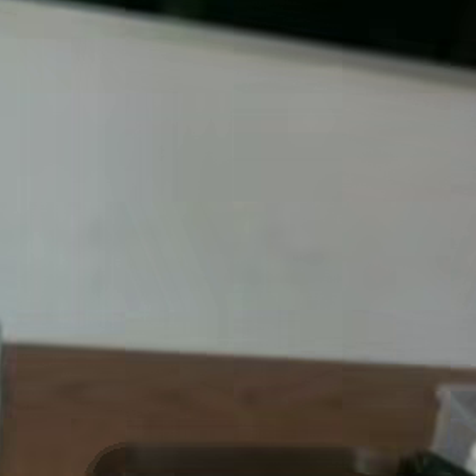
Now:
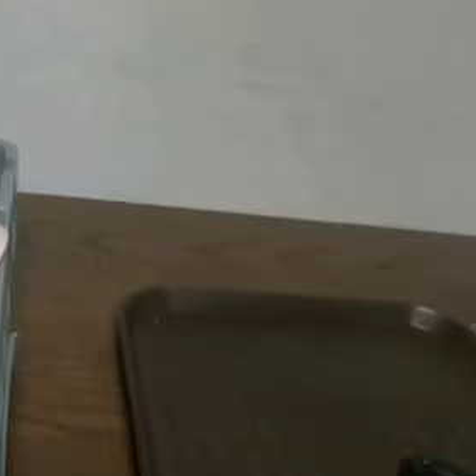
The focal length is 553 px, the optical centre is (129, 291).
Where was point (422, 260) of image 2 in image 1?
[369, 393]
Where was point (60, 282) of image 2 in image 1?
[39, 438]
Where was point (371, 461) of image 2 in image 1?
out of view
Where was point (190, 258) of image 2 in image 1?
[157, 405]
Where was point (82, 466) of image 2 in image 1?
out of view
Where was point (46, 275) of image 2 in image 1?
[27, 431]
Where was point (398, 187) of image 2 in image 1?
[344, 324]
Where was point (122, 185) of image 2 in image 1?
[96, 333]
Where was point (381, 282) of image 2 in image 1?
[331, 419]
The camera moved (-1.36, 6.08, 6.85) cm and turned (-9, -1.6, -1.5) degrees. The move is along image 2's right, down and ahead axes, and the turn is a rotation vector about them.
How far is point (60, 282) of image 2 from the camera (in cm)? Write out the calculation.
In image 1: (39, 438)
Lens distortion: small
Corrected for the turn = (39, 438) rotated by (9, 1.6, 1.5) degrees = (55, 346)
Shift in y = 346 - 282 = 64 px
Pixels from centre = 346 - 291 = 55 px
Depth = (focal length * move down - pixels from centre * move ahead) / shift = (553 * 6.08 - 55 * 6.85) / 64 = (3362.24 - 376.75) / 64 = 2985.49 / 64 = 46.6 cm
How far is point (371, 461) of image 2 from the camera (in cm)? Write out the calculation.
In image 1: out of view, so can't triangulate
Estimated depth ≈ 32.9 cm
